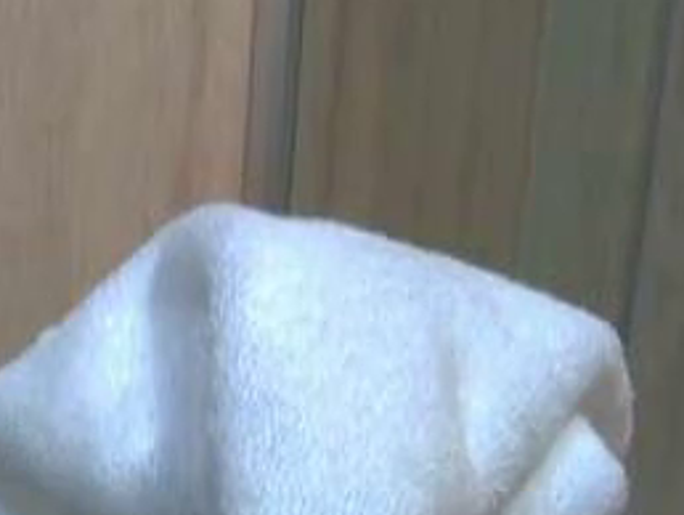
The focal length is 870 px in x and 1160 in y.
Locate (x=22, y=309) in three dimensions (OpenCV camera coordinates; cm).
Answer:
(-25.7, 3.1, 66.6)

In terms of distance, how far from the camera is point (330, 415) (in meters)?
0.176

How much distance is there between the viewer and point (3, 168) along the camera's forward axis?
0.634m

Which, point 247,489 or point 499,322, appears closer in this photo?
point 247,489

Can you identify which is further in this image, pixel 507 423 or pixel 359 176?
pixel 359 176

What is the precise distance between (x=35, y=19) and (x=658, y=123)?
49.0 cm

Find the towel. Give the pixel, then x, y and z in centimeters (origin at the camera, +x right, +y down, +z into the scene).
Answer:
(292, 423), at (-1.0, 2.5, 17.4)

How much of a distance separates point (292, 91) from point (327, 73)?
0.122ft

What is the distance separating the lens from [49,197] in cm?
67.4

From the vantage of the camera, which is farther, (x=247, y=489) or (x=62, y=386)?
(x=62, y=386)

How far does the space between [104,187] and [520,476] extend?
0.581 meters

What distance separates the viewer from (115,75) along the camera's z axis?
718 millimetres

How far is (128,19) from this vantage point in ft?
2.369

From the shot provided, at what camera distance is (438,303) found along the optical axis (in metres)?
0.207

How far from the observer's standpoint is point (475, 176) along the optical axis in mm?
791

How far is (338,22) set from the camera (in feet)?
2.817

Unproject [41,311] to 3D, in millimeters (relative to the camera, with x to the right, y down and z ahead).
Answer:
(-247, 33, 683)

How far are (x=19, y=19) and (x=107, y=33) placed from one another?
0.284 ft
